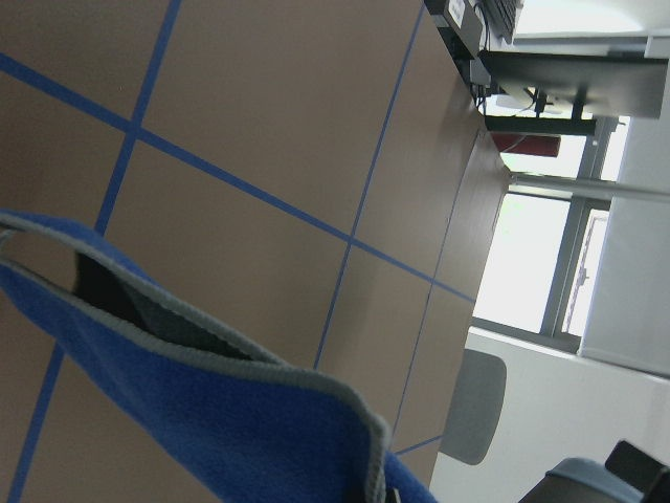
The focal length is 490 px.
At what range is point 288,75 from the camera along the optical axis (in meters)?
0.545

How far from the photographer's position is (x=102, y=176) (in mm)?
386

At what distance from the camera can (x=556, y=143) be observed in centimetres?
131.5

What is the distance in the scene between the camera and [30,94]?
0.331 meters

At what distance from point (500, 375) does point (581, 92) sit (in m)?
1.223

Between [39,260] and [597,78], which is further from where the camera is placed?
[597,78]

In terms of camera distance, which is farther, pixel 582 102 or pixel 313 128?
pixel 582 102

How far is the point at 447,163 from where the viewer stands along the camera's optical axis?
3.328ft

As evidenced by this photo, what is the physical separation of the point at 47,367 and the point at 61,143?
0.173 m

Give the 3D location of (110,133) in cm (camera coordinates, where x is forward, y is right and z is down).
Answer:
(38.5, -17.8, -9.5)

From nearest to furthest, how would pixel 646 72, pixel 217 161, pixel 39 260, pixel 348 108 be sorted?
pixel 39 260
pixel 217 161
pixel 348 108
pixel 646 72

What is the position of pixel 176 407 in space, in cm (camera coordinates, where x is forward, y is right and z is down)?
(17.1, -5.6, 5.4)

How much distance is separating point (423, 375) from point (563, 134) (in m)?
0.649

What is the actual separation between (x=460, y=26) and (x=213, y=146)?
74.5 cm

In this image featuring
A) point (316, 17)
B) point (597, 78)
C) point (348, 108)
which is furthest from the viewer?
point (597, 78)

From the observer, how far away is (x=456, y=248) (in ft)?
3.863

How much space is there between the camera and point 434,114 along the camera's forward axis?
904 millimetres

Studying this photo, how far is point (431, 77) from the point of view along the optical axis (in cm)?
86.1

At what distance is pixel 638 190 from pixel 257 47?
122.6 centimetres

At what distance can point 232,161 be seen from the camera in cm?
50.2

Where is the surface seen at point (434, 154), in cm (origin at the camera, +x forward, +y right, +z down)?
(94.4, 19.3, -19.3)

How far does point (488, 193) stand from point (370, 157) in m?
0.680

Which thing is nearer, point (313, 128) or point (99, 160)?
point (99, 160)
